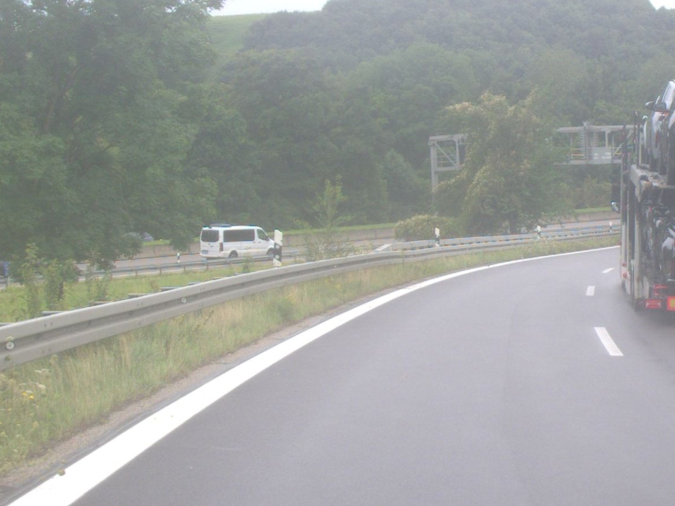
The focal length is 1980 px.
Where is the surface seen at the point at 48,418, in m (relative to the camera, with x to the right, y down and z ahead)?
(-1.94, 1.10, 13.33)

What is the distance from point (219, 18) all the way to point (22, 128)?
9.47 m

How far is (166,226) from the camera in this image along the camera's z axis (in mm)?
54397

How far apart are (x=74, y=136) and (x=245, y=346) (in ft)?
104

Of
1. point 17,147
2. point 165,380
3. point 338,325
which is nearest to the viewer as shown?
point 165,380

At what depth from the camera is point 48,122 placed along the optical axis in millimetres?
50286

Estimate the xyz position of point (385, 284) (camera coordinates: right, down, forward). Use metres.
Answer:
(0.98, 0.64, 40.39)

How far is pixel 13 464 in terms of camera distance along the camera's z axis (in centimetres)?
1159

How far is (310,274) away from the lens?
3182 centimetres

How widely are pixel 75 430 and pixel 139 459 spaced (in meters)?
1.00

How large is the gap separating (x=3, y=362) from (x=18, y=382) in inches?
10.2

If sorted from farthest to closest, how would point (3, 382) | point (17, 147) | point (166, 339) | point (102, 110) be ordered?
point (102, 110), point (17, 147), point (166, 339), point (3, 382)

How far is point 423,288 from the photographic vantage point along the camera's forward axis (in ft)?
139

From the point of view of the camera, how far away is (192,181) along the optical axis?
56019 mm

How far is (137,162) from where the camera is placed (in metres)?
51.1

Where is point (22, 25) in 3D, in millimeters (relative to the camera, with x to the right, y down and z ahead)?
(-7976, -5730, 50432)

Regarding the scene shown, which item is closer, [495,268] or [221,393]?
[221,393]

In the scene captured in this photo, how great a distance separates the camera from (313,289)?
3162 centimetres

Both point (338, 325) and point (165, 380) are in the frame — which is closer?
point (165, 380)

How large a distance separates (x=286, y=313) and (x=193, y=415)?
11153 mm

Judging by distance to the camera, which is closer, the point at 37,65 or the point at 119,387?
the point at 119,387

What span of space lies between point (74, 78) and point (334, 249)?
17183 millimetres

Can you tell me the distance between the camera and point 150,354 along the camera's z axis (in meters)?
18.1
